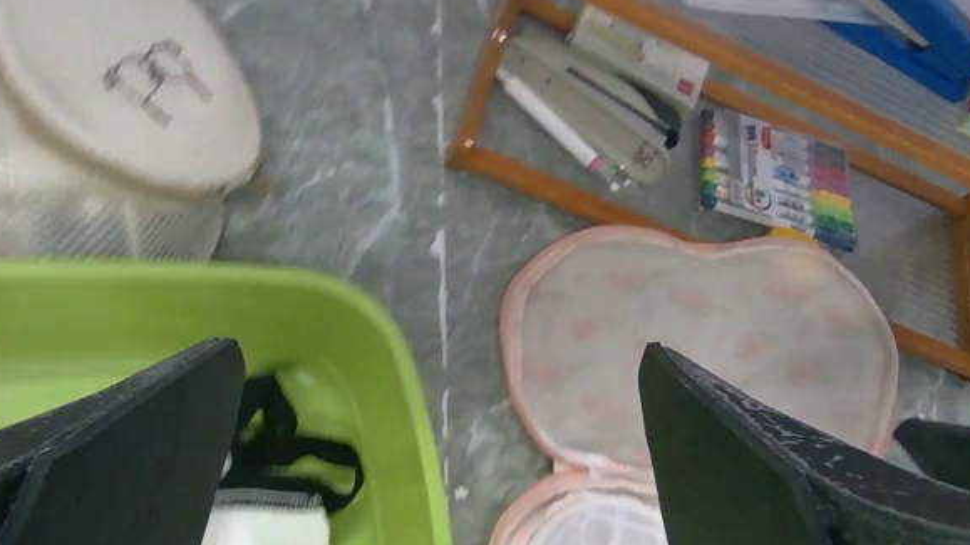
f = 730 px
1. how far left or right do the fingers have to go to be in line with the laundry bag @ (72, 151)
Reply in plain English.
The left/right displacement of the laundry bag @ (72, 151) relative to the tool tip is 6.9 inches left.
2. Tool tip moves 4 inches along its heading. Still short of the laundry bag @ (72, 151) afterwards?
Yes
